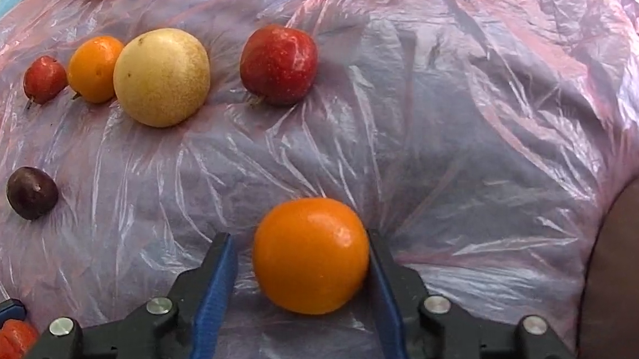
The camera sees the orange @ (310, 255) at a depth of 0.093 m.
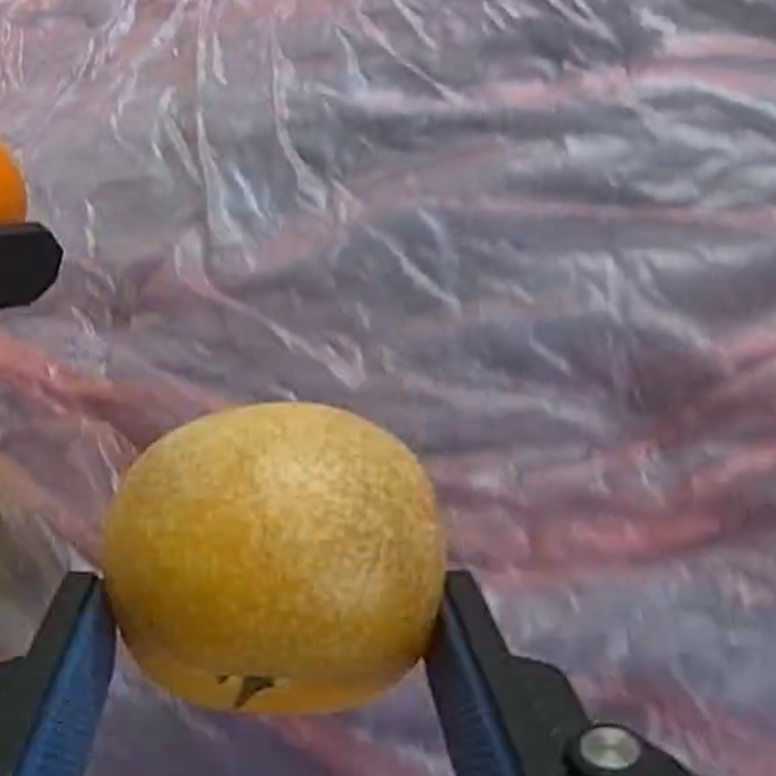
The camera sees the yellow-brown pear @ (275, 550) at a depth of 0.097 m.
